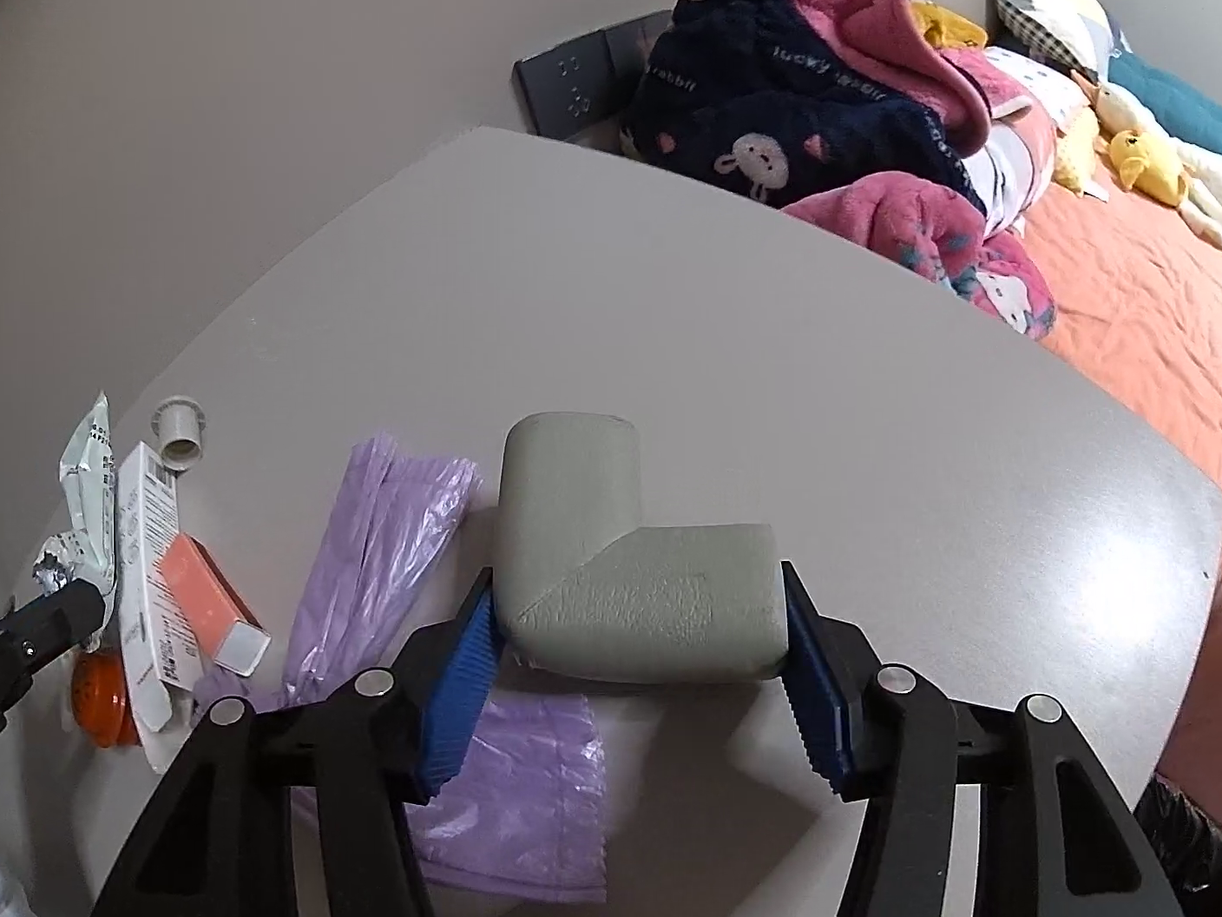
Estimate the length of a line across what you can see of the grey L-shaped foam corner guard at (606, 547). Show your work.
Physical span ≈ 5.6 cm
Opposite edges: (496, 547), (775, 547)
Span in pixels = 775 - 496 = 279 px
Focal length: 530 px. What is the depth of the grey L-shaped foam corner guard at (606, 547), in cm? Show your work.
Depth = focal length · physical span / span in pixels = 530 · 5.6 / 279 = 10.6 cm
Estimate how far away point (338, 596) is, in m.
0.14
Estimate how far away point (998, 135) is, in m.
0.40
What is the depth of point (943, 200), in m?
0.24
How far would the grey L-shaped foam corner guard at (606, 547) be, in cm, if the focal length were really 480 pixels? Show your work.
Depth = focal length · physical span / span in pixels = 480 · 5.6 / 279 = 9.6 cm
